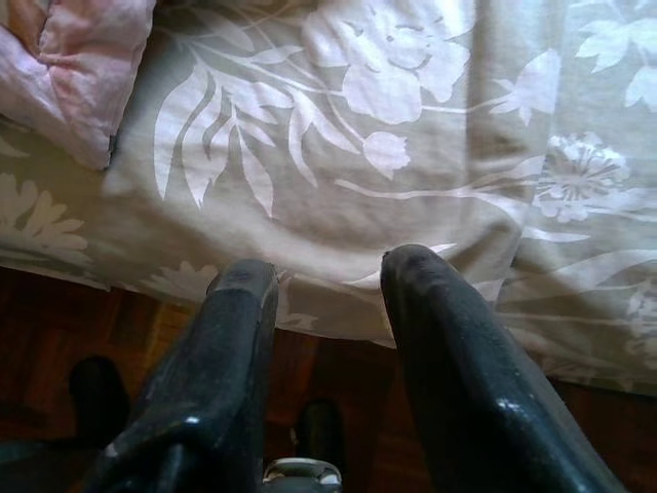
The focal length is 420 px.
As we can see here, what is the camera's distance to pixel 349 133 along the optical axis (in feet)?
0.865

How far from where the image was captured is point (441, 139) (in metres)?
0.261

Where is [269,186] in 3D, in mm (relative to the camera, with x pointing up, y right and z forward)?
(36, -36, 265)

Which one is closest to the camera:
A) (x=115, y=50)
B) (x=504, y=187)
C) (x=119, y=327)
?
(x=115, y=50)

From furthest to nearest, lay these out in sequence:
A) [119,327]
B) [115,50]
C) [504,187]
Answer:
[119,327]
[504,187]
[115,50]

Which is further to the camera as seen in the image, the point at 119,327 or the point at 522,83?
the point at 119,327

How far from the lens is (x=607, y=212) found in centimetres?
26.0

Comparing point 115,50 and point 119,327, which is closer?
point 115,50

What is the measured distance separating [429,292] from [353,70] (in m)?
0.228

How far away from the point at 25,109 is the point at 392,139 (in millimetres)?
211

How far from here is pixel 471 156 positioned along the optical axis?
0.849 feet

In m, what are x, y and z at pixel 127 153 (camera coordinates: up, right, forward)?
(0.056, -0.124, 0.257)

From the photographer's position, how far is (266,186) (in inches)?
10.44

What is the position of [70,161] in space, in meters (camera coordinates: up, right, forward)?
(0.051, -0.162, 0.260)

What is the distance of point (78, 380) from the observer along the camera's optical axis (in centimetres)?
65.4

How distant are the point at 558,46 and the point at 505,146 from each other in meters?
0.080

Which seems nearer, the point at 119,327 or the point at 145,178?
the point at 145,178

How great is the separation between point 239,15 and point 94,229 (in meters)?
0.174

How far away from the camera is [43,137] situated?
10.00 inches

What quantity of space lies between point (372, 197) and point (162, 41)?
0.549ft

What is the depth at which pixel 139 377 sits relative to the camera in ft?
2.199

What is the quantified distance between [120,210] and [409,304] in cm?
24.2

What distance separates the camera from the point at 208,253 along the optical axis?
10.77 inches
